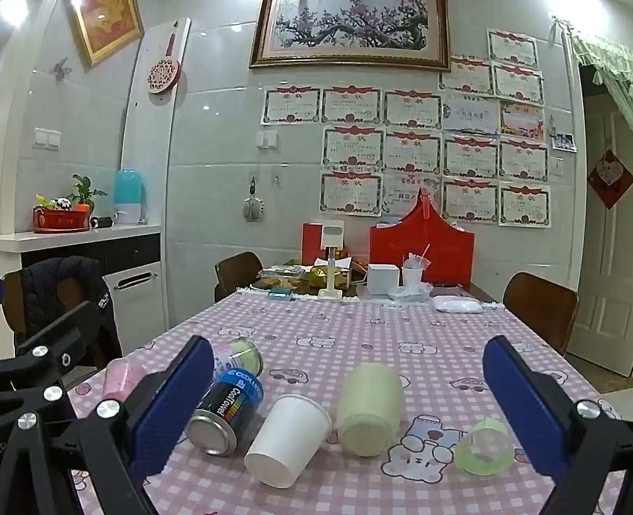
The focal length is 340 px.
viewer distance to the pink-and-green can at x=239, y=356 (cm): 46
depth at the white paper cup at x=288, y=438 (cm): 29
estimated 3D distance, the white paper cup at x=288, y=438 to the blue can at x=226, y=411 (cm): 7
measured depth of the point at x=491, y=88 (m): 1.26
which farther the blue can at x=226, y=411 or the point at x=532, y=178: point at x=532, y=178
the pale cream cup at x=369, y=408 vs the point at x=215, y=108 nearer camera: pale cream cup at x=369, y=408
